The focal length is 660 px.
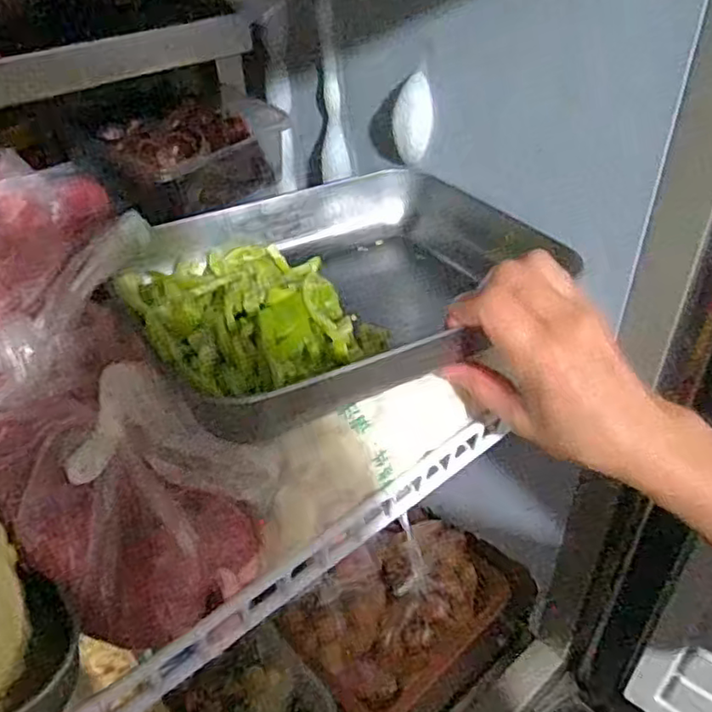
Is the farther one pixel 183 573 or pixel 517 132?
pixel 517 132

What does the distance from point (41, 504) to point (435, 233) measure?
1.013ft

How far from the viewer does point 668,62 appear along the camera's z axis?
12.99 inches

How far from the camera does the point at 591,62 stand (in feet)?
1.203

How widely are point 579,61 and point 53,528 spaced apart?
368 millimetres

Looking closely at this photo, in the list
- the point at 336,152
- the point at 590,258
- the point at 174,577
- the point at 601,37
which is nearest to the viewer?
the point at 174,577

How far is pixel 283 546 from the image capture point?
32.4cm

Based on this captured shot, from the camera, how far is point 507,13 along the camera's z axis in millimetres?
392

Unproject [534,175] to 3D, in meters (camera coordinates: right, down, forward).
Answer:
(0.115, -0.116, 0.424)

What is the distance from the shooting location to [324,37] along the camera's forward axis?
49.6cm

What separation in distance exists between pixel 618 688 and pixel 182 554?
1.563 ft

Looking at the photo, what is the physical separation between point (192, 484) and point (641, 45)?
316 mm

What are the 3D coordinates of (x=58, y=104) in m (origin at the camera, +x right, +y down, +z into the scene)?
(-0.219, -0.185, 0.486)

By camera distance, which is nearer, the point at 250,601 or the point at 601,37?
the point at 250,601

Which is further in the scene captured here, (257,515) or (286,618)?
(286,618)

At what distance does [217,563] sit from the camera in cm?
30.7

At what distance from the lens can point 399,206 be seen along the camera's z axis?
0.490 metres

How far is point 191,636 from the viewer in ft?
0.978

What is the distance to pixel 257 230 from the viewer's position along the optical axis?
454 mm

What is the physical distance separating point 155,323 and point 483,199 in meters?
0.238

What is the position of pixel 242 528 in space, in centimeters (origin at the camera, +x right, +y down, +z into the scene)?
(-5.5, 8.4, 31.7)

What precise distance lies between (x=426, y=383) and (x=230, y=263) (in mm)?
157

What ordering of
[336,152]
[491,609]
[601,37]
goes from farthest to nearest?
[491,609], [336,152], [601,37]
